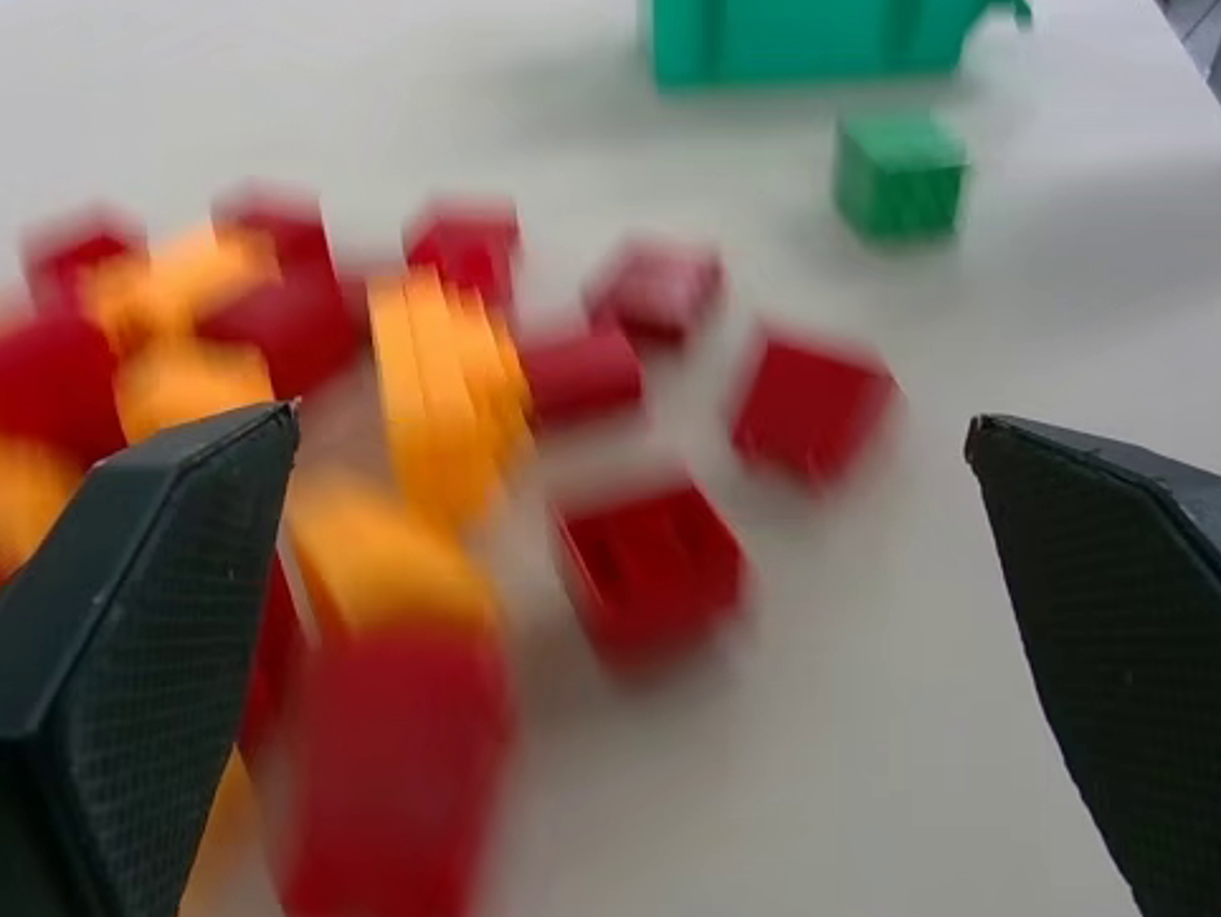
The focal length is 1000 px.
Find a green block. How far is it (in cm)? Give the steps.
Pixel: (900, 168)
Edges: (837, 177), (963, 177)
Size in pixels = 963 - 837 = 126 px
Real size ≈ 4.3 cm
Distance = focal length * real size / size in pixels = 1000 * 4.3 / 126 = 34.1 cm
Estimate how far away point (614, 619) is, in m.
0.181
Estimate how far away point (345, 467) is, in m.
0.246
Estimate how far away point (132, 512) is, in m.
0.071
